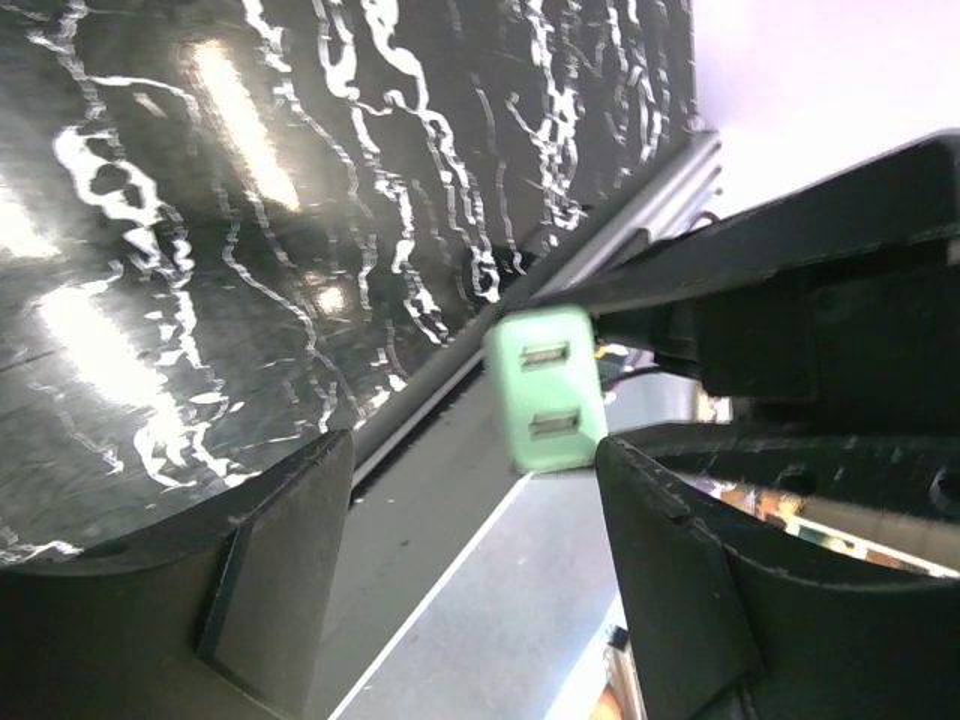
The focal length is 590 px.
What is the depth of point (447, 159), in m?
0.371
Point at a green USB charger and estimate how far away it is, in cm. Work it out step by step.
Location: (542, 363)
Edges: (534, 311), (557, 470)
Span in the image = sqrt((557 - 534)**2 + (470 - 311)**2) = 161 px
True span ~ 4.2 cm
Depth = focal length * true span / span in the image = 590 * 4.2 / 161 = 15.4 cm
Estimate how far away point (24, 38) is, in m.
0.204
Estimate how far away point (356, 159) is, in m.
0.319
